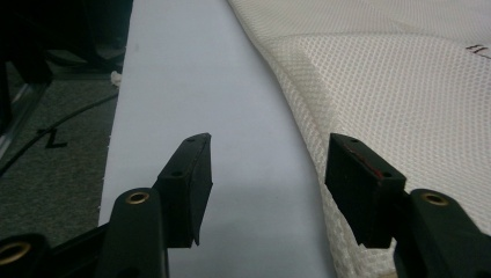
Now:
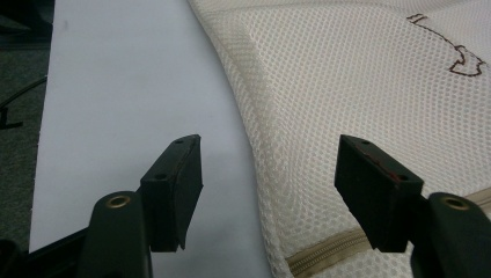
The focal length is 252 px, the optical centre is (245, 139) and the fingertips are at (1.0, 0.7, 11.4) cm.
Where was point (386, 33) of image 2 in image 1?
[445, 61]
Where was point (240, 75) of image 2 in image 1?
[299, 95]
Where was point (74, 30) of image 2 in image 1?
[143, 52]
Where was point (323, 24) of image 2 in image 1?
[380, 52]
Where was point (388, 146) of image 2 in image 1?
[460, 174]
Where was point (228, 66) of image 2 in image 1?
[287, 86]
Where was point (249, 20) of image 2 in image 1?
[308, 45]
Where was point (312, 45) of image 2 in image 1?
[369, 70]
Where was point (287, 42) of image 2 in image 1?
[345, 66]
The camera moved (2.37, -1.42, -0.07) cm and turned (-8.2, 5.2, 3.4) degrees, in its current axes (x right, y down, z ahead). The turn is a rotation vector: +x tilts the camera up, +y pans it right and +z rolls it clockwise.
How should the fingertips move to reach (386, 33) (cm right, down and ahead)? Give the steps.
In image 1: (445, 61)
Lens distortion: small
Without the rotation = (445, 61) rotated by (8.2, -5.2, -3.4) degrees = (414, 15)
Parallax in x = 414 - 386 = 28 px
Pixels from centre = 414 - 245 = 169 px
Depth = (focal length * move right - pixels from centre * move ahead) / parallax = (252 * 2.37 - 169 * (-0.07)) / 28 = (597.24 - (-11.83)) / 28 = 609.07 / 28 = 21.8 cm
Right of the camera: about 12.3 cm
Down from the camera: about -9.3 cm
From the fingertips = (right, down, depth) - fingertips = (12.3, -9.3, 21.8) - (1.0, 0.7, 11.4) = (11.3, -10.0, 10.4) cm
Would closing now pinch that exact spot? no
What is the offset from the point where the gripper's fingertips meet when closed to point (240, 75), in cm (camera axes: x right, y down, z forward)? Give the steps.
In image 1: (299, 95)
Lens distortion: small
Without the rotation = (299, 95) rotated by (8.2, -5.2, -3.4) degrees = (273, 55)
Parallax in x = 273 - 240 = 33 px
Pixels from centre = 273 - 245 = 28 px
Depth = (focal length * move right - pixels from centre * move ahead) / parallax = (252 * 2.37 - 28 * (-0.07)) / 33 = (597.24 - (-1.96)) / 33 = 599.2 / 33 = 18.2 cm
Right of the camera = (x - centre x) * depth / focal length = (240 - 245) * 18.2 / 252 = -0.4 cm
Down from the camera = (y - centre y) * depth / focal length = (75 - 139) * 18.2 / 252 = -4.6 cm
From the fingertips = (right, down, depth) - fingertips = (-0.4, -4.6, 18.2) - (1.0, 0.7, 11.4) = (-1.4, -5.3, 6.8) cm
Would closing now pinch that exact spot? no
